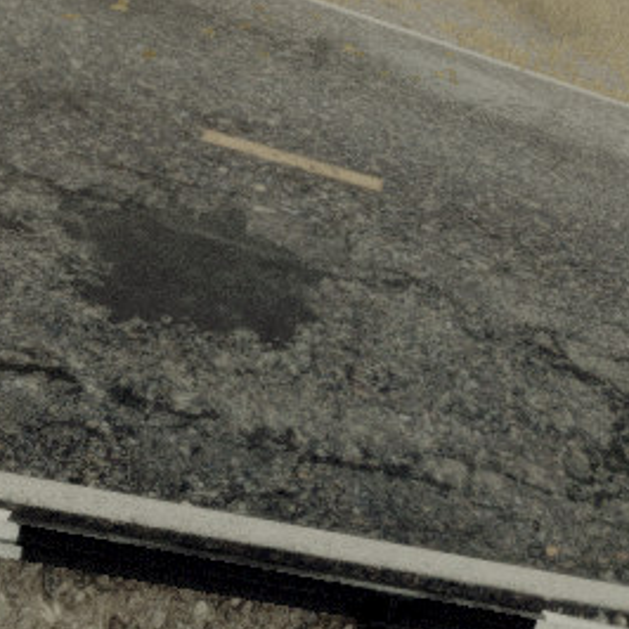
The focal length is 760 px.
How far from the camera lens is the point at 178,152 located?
6545mm

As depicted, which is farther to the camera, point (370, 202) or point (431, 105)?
point (431, 105)

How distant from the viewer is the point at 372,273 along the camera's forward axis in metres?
6.02

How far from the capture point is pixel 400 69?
348 inches

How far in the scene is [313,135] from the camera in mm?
7264

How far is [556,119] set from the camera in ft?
29.5

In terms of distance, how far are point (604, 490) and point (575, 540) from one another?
0.52m

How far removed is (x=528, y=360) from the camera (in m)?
5.71

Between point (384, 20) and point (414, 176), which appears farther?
point (384, 20)

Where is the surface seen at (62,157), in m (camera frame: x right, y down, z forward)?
(-1.80, -1.06, 6.14)

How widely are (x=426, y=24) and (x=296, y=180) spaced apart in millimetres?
4873

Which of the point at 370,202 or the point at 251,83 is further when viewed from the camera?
the point at 251,83

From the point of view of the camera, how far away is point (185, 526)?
4121mm

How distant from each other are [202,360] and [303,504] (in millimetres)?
1202

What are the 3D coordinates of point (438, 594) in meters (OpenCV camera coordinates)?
(0.60, 1.34, 3.40)

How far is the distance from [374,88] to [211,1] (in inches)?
76.8

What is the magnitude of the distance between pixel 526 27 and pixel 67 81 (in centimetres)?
705

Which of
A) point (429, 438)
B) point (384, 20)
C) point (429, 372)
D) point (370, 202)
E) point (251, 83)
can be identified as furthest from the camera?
point (384, 20)

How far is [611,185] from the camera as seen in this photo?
8.09 metres

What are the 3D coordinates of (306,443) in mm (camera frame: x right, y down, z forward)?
(-42, 820, 4695)

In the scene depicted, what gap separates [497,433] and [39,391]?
2.93m

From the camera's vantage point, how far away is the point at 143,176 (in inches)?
245

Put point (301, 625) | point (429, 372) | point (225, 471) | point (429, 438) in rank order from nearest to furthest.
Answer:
point (301, 625) < point (225, 471) < point (429, 438) < point (429, 372)
